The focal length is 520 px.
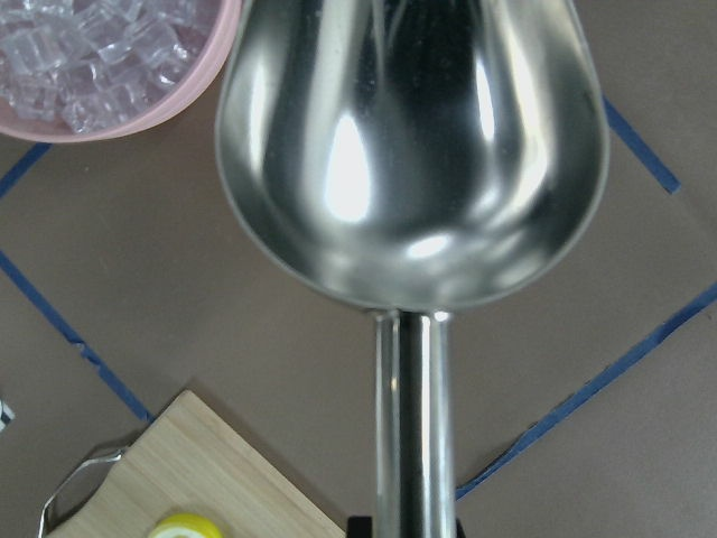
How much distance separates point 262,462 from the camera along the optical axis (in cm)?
38.4

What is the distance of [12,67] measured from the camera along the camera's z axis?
30.4 cm

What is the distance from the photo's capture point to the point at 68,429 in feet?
1.315

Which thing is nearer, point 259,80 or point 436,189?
point 259,80

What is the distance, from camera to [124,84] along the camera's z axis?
1.006ft

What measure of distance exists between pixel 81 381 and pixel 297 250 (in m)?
0.354

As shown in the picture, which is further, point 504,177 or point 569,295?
point 569,295

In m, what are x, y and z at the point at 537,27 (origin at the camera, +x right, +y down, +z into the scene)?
(0.039, -0.052, 0.113)

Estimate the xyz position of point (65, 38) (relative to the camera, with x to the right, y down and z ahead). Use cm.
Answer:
(-17.5, -13.6, 30.6)

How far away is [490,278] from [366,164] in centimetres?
4.3

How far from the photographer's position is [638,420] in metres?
0.370

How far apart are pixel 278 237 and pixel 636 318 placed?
329mm

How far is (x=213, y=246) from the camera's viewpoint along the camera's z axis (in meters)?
0.378

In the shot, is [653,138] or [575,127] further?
[653,138]

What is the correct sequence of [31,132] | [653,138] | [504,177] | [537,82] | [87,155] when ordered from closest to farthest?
[537,82]
[504,177]
[31,132]
[653,138]
[87,155]

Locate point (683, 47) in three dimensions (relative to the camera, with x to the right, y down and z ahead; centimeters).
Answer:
(21.6, -14.7, 34.4)

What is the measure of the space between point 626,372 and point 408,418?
13.11 inches

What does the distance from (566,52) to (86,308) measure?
0.379 m

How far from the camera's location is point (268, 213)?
11.4 centimetres

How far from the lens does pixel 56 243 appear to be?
0.386 m

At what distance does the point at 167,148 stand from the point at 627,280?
33.9 centimetres

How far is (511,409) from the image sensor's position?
37.6 cm

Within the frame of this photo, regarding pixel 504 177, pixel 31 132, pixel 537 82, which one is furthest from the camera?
pixel 31 132
